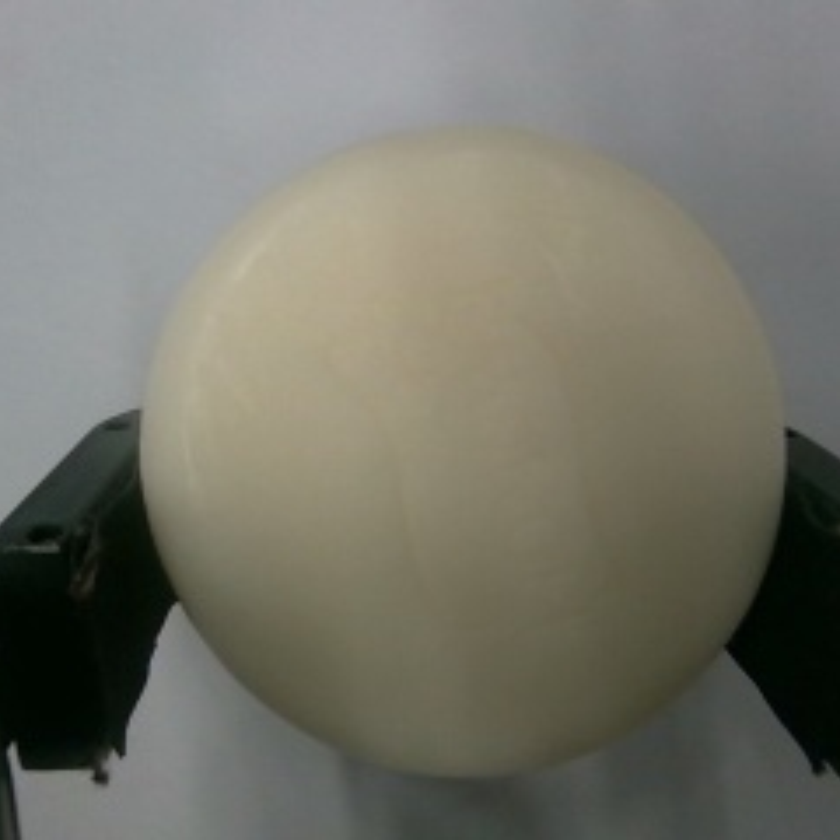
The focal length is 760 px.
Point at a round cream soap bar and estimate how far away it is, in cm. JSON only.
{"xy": [460, 456], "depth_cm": 6.0}
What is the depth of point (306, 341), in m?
0.062
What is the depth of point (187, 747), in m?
0.116
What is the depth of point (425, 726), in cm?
6.3
